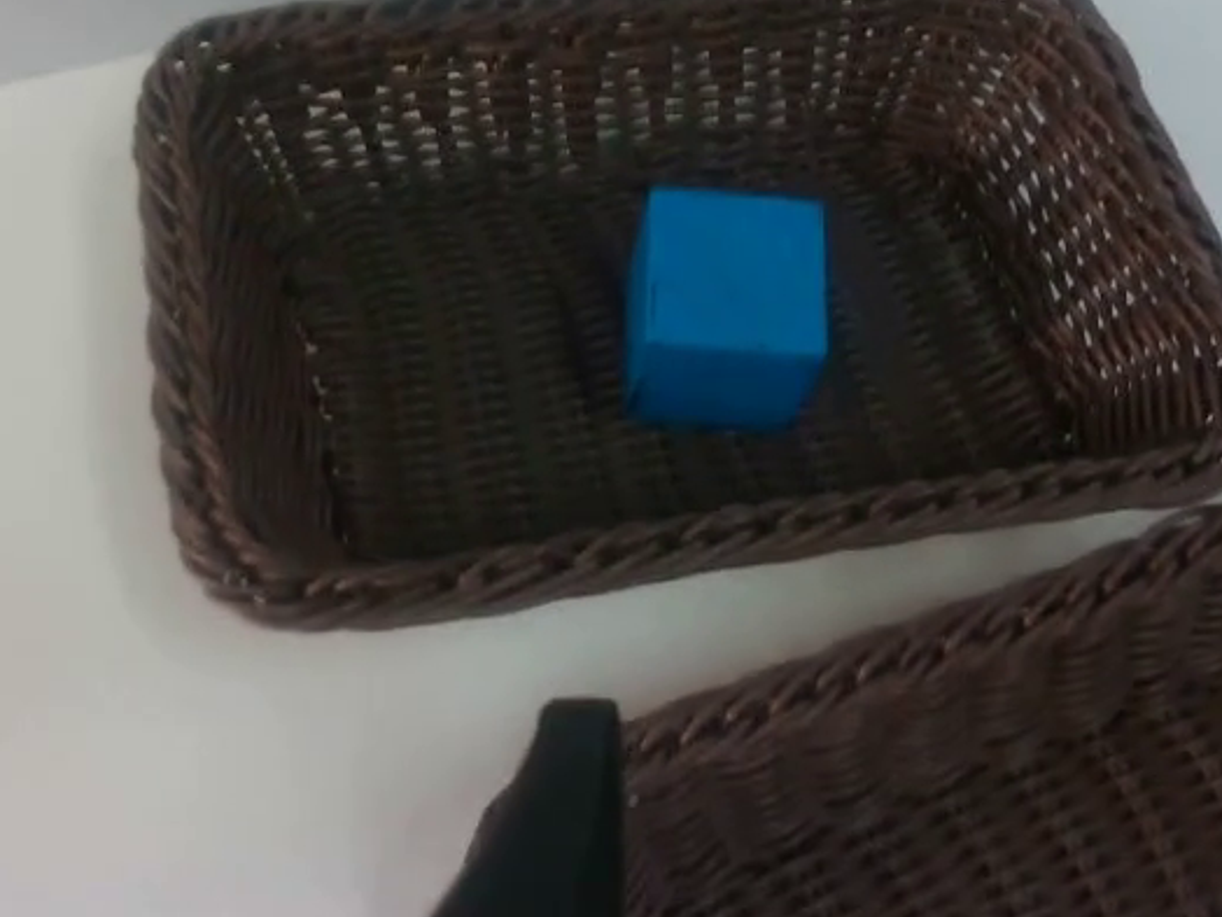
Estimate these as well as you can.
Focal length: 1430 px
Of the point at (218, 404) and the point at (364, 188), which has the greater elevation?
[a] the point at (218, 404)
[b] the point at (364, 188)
[a]

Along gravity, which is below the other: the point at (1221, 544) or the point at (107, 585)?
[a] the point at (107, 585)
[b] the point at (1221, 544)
[a]

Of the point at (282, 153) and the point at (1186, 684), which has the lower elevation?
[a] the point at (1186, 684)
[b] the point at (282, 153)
[a]

